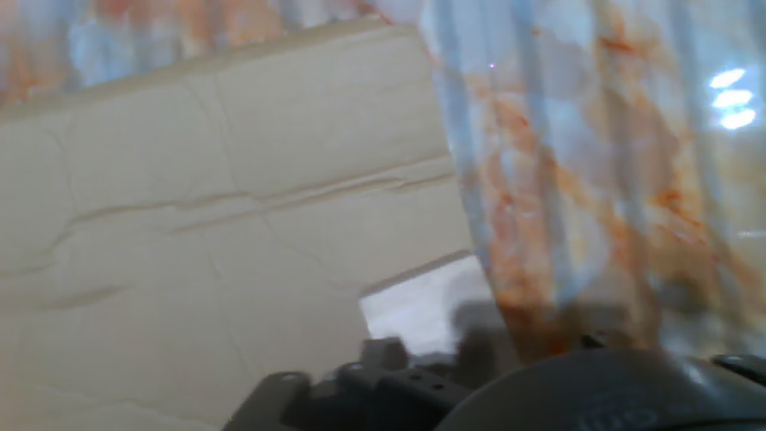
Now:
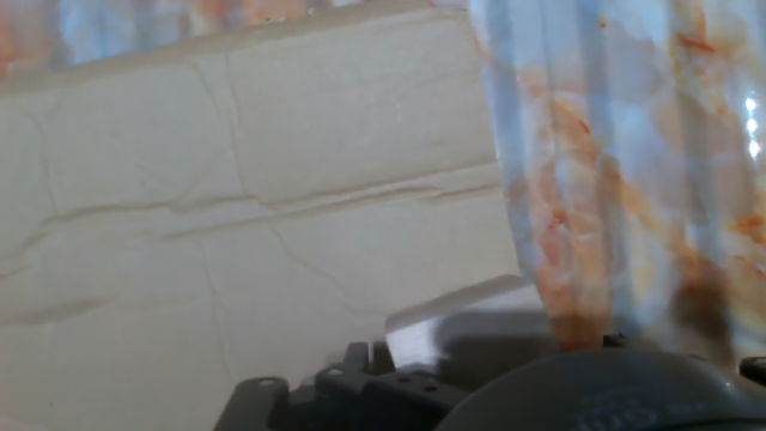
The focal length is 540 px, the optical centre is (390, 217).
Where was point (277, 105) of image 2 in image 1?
[261, 115]
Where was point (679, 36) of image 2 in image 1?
[602, 39]
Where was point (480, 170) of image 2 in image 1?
[436, 162]
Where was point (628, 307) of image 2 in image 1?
[568, 272]
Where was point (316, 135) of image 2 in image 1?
[296, 139]
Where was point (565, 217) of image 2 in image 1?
[511, 199]
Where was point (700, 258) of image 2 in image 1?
[627, 228]
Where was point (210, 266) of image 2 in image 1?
[211, 254]
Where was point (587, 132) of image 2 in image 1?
[526, 125]
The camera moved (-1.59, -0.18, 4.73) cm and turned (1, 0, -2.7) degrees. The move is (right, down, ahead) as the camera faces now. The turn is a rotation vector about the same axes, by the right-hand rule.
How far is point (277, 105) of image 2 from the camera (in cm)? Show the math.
In image 1: (261, 115)
Lens distortion: small
With the camera's turn undone = (261, 115) rotated by (-1, 0, 2.7) degrees = (266, 119)
Shift in y = 119 - 105 = 14 px
Pixels from centre = 119 - 217 = -98 px
Depth = (focal length * move down - pixels from centre * move ahead) / shift = (540 * (-0.18) - (-98) * 4.73) / 14 = (-97.2 - (-463.54)) / 14 = 366.34 / 14 = 26.2 cm
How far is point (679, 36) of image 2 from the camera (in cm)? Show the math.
In image 1: (602, 39)
Lens distortion: small
With the camera's turn undone = (602, 39) rotated by (-1, 0, 2.7) degrees = (609, 59)
Shift in x = 609 - 679 = -70 px
Pixels from centre = 609 - 390 = 219 px
Depth = (focal length * move right - pixels from centre * move ahead) / shift = (540 * (-1.59) - 219 * 4.73) / (-70) = (-858.6 - 1035.87) / (-70) = -1894.47 / (-70) = 27.1 cm
